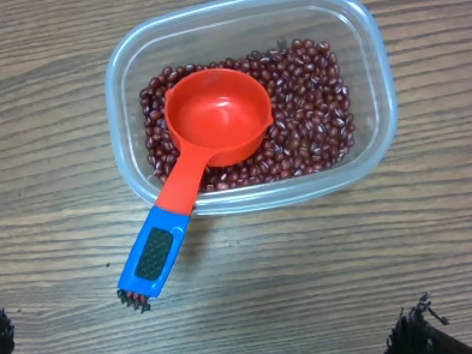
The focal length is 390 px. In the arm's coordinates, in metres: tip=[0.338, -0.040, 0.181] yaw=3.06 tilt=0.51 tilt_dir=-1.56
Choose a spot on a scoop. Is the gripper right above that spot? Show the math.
Scoop: pixel (219, 115)
Where the gripper would land: (219, 261)
Offset right in the image ≈ 0.001 m
Offset up in the image ≈ 0.099 m
Image right, in the arm's axes = (cos(yaw), sin(yaw)) = (cos(3.06), sin(3.06)) = (-0.997, 0.082)
Image up, in the arm's axes = (-sin(yaw), cos(yaw)) = (-0.082, -0.997)
Move = offset right × image right + offset up × image up = 0.001 × (-0.997, 0.082) + 0.099 × (-0.082, -0.997) = (-0.009, -0.099) m
Goal = tip + move = (0.338, -0.040) + (-0.009, -0.099) = (0.329, -0.139) m
Length of the move = √((-0.009)² + (-0.099)²) = 0.099 m
Lined up (within 0.02 m)? 0.099 ≥ 0.02, so no
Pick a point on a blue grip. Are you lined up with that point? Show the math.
Blue grip: pixel (162, 232)
Where the gripper would land: (219, 261)
Offset right in the image ≈ -0.027 m
Offset up in the image ≈ 0.023 m
Image right, in the arm's axes = (cos(yaw), sin(yaw)) = (cos(3.06), sin(3.06)) = (-0.997, 0.082)
Image up, in the arm's axes = (-sin(yaw), cos(yaw)) = (-0.082, -0.997)
Move = offset right × image right + offset up × image up = -0.027 × (-0.997, 0.082) + 0.023 × (-0.082, -0.997) = (0.025, -0.025) m
Goal = tip + move = (0.338, -0.040) + (0.025, -0.025) = (0.363, -0.065) m
Length of the move = √(0.025² + (-0.025)²) = 0.035 m
Lined up (within 0.02 m)? 0.035 ≥ 0.02, so no
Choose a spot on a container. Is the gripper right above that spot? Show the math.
Container: pixel (223, 28)
Where the gripper would land: (219, 261)
Offset right in the image ≈ 0.004 m
Offset up in the image ≈ 0.145 m
Image right, in the arm's axes = (cos(yaw), sin(yaw)) = (cos(3.06), sin(3.06)) = (-0.997, 0.082)
Image up, in the arm's axes = (-sin(yaw), cos(yaw)) = (-0.082, -0.997)
Move = offset right × image right + offset up × image up = 0.004 × (-0.997, 0.082) + 0.145 × (-0.082, -0.997) = (-0.016, -0.144) m
Goal = tip + move = (0.338, -0.040) + (-0.016, -0.144) = (0.322, -0.184) m
Length of the move = √((-0.016)² + (-0.144)²) = 0.145 m
Lined up (within 0.02 m)? 0.145 ≥ 0.02, so no
